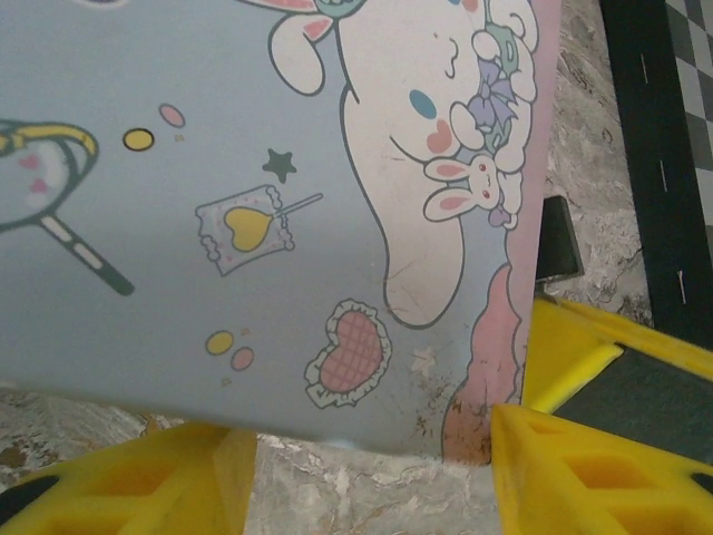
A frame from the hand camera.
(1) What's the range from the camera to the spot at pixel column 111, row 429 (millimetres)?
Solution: 118
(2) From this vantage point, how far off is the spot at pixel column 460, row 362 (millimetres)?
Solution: 94
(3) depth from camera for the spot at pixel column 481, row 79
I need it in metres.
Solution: 0.107
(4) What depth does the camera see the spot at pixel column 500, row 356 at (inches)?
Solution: 4.0
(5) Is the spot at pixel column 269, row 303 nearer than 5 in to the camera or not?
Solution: Yes.
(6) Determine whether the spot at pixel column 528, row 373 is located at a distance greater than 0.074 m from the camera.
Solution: Yes.
